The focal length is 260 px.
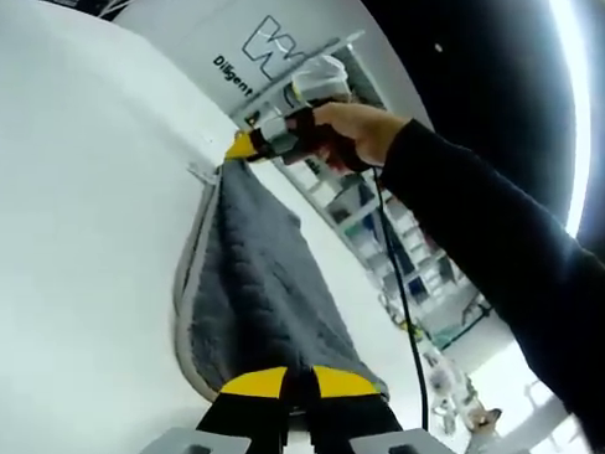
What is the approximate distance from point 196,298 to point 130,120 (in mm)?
206

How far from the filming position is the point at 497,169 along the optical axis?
2470mm

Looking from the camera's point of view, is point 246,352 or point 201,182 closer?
point 246,352

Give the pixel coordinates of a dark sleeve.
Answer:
[516,264]

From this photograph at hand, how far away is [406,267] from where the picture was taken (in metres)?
3.644

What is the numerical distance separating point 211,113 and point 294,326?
67.4cm

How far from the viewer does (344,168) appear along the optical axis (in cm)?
35.4

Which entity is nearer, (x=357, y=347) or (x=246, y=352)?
(x=246, y=352)

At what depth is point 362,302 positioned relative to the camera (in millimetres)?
658

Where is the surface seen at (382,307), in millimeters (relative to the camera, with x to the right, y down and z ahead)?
(331, 322, 1009)

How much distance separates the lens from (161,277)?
129 mm

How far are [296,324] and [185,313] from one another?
0.072 meters

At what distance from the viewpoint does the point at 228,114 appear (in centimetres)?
235.7

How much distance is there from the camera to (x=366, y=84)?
6.872 feet

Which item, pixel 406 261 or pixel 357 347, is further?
pixel 406 261

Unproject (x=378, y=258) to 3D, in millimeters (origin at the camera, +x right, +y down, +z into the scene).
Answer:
(971, 390, 3231)

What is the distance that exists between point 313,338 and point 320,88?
11.57 inches

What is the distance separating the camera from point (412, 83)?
258.2cm
